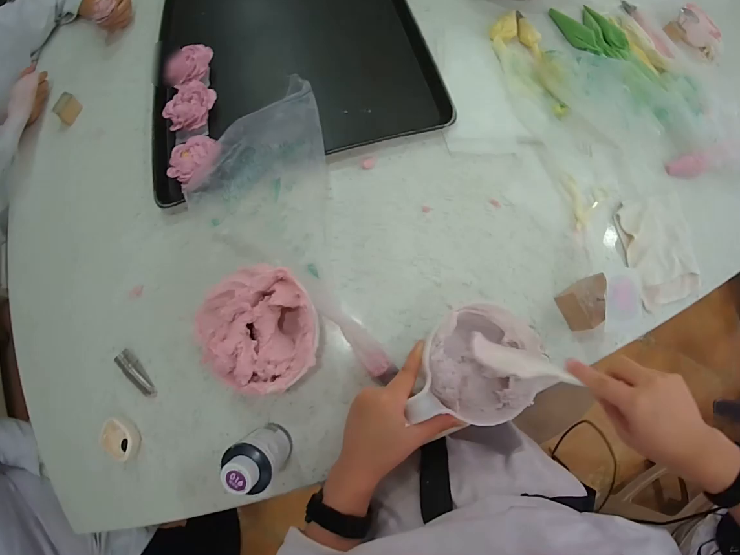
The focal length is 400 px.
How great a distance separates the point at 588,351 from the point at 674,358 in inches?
50.95

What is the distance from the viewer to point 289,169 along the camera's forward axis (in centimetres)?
38.0

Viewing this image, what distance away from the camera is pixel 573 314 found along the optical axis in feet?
1.34

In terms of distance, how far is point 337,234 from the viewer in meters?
0.45

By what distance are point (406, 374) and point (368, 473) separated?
0.328 ft

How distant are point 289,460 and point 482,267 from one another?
0.31m

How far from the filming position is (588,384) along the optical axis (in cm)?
29.4

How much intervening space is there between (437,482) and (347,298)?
220 mm

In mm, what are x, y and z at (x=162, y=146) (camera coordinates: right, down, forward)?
(-283, -163, 453)

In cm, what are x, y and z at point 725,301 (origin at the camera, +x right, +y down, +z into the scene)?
(153.0, 12.0, 122.5)

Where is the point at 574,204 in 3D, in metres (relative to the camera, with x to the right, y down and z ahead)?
(0.261, -0.096, 0.461)

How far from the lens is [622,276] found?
13.64 inches

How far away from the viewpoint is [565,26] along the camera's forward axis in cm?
52.1

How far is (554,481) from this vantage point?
15.04 inches

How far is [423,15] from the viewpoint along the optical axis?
0.52 meters

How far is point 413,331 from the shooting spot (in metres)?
0.44

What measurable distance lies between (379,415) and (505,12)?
24.68 inches
